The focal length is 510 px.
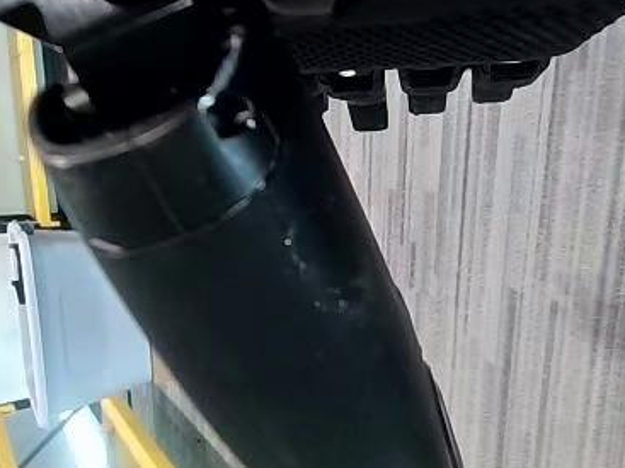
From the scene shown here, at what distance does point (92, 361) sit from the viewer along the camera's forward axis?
57.98 inches

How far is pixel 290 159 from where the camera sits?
0.06m

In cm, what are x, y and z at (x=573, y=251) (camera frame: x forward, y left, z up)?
(61.9, -32.7, -2.0)

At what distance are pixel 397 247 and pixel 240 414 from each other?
846 millimetres

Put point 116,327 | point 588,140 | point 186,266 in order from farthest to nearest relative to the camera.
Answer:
point 116,327, point 588,140, point 186,266

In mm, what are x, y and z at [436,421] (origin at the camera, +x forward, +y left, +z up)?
(87, -21, -32)

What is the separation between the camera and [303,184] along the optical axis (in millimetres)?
63

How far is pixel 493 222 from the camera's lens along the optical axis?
0.72 m

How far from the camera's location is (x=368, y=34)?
0.238 feet

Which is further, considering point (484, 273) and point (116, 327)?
point (116, 327)

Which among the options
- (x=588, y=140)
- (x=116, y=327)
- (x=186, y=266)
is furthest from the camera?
(x=116, y=327)

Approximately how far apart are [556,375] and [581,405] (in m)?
0.05

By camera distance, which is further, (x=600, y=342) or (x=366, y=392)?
(x=600, y=342)

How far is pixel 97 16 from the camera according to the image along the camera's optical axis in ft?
0.20

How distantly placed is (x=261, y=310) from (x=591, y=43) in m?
0.66

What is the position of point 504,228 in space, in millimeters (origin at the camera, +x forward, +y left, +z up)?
(706, -271, 9)

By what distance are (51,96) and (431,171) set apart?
2.598ft

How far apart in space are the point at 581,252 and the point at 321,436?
630 mm

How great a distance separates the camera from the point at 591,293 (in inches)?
23.71

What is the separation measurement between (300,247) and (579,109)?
2.115ft

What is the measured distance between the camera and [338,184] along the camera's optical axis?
0.225 feet

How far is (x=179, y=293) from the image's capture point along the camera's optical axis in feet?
0.21

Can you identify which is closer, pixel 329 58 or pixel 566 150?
pixel 329 58
